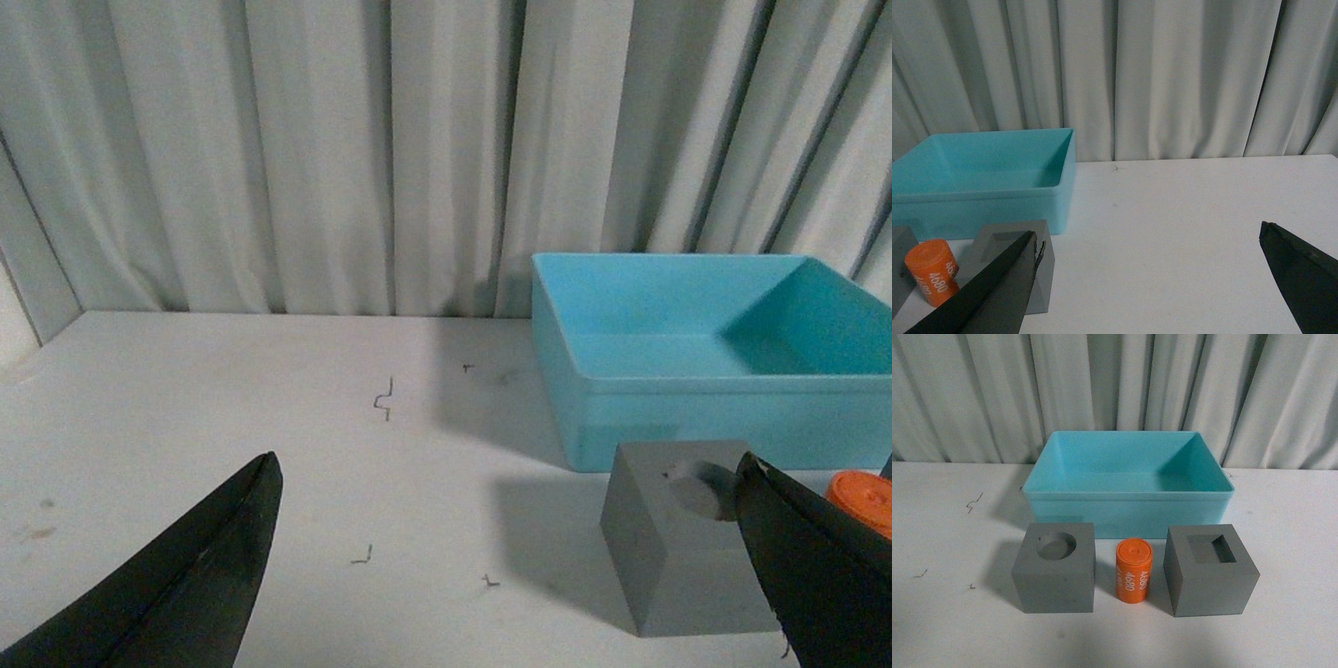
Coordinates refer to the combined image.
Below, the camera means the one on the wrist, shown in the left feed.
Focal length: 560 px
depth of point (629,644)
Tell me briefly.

In this image, the depth of point (629,644) is roughly 33.7 centimeters.

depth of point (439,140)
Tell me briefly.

In this image, the depth of point (439,140) is roughly 54.7 centimeters.

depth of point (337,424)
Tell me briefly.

In this image, the depth of point (337,424) is roughly 50.9 centimeters.

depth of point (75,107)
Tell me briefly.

In this image, the depth of point (75,107) is roughly 54.1 centimeters.

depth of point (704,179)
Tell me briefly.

In this image, the depth of point (704,179) is roughly 58.8 centimeters.

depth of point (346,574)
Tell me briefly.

In this image, the depth of point (346,574) is roughly 37.7 centimeters.

